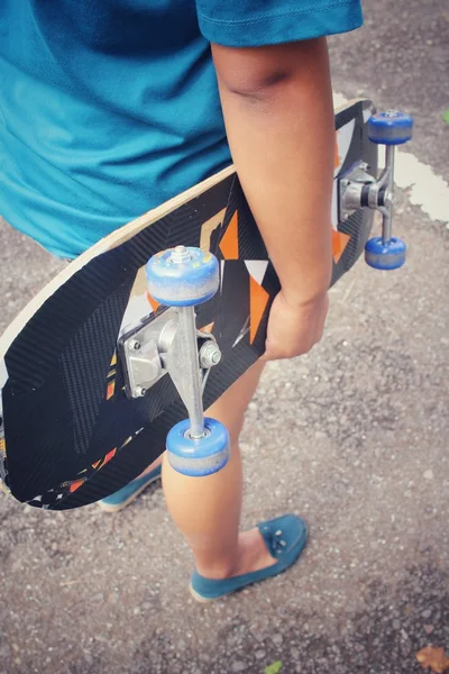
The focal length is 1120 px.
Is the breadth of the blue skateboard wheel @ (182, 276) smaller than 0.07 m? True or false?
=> True.
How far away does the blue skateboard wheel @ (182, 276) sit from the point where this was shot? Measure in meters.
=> About 0.817 m.
